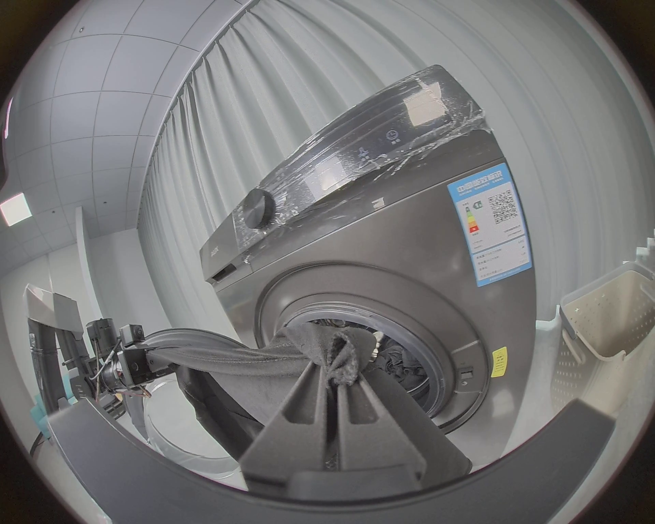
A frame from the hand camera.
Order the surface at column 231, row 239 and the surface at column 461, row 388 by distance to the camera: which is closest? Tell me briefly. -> The surface at column 461, row 388 is in front.
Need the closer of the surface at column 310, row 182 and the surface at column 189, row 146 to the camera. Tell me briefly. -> The surface at column 310, row 182, I think.
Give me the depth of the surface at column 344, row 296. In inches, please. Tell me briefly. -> Depth: 9.9 inches.
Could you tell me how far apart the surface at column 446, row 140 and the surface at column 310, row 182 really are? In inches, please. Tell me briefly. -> About 6.1 inches, straight-line.
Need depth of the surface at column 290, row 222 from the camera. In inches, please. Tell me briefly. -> 9.2 inches from the camera.
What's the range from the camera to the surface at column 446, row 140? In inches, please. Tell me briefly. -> 5.0 inches from the camera.
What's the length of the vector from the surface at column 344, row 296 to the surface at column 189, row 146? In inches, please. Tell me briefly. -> 72.8 inches
